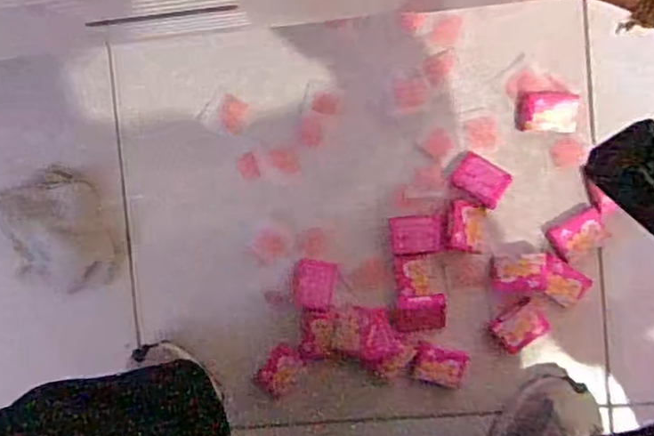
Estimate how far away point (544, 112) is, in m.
0.64
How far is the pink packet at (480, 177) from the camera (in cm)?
66.0
